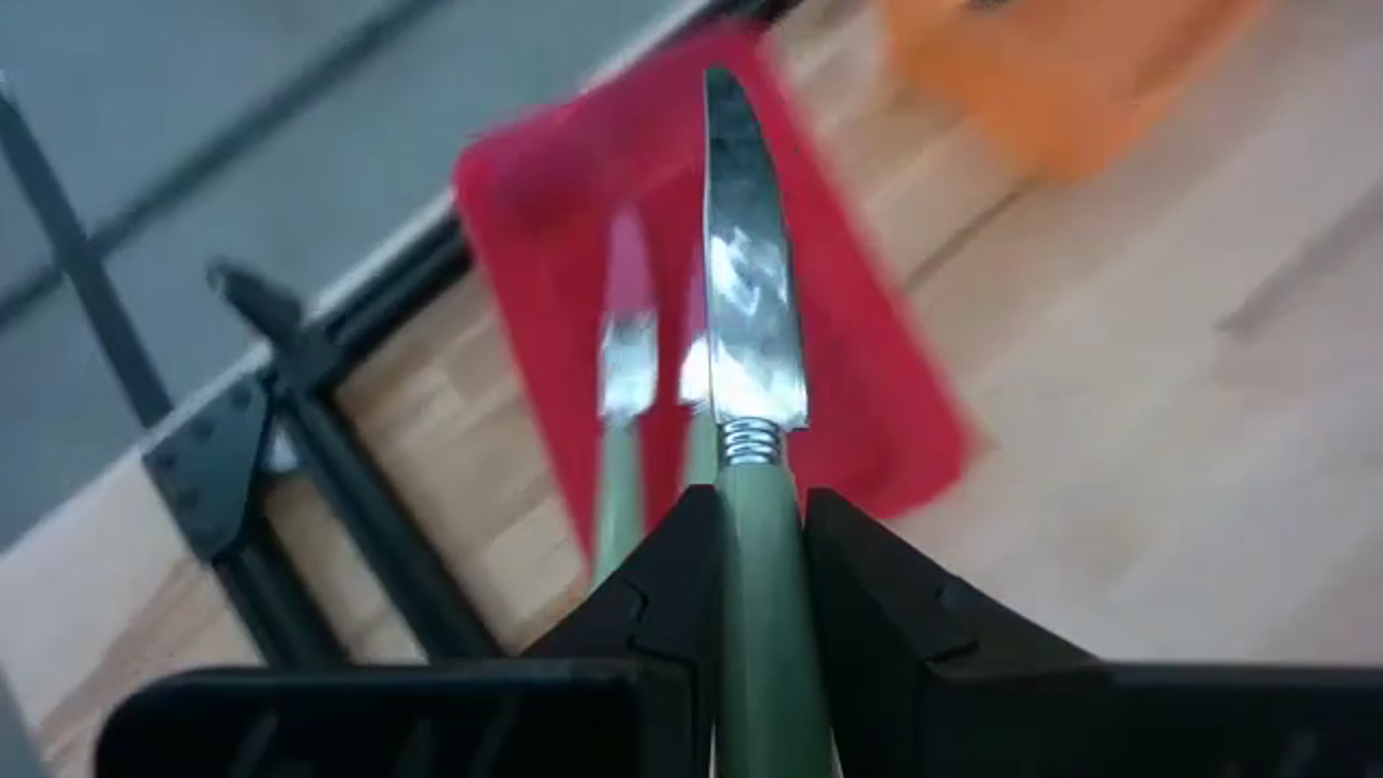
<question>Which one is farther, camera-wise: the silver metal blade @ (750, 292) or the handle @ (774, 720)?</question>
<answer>the silver metal blade</answer>
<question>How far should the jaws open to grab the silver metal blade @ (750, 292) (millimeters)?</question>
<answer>15 millimeters</answer>
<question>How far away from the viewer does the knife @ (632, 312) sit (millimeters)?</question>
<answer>282 millimeters</answer>
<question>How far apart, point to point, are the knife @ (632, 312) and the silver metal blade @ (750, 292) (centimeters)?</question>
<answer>16.3 centimeters</answer>
